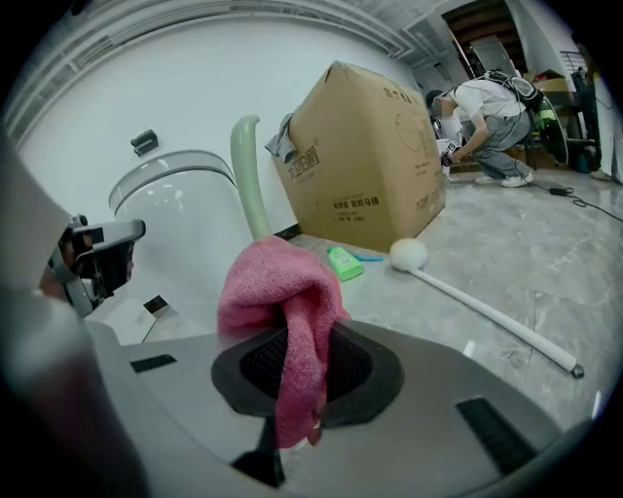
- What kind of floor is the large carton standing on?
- It stands on a shiny grey floor that looks like marble tile.
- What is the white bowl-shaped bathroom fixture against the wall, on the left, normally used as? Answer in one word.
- Toilet
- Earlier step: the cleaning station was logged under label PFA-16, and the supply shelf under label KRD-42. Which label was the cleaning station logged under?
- PFA-16
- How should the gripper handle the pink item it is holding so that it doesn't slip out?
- Keep a firm pinch on a thick fold of the fabric and move it smoothly.
- What's the spatial distance between the point at (316,237) and the green plastic bottle at (343,262)? A rough figure will do.
- 47 centimetres.
- Find the distance between the spot at (365,156) and the pink terry cloth at (277,292). A rough figure will do.
- 46 centimetres.
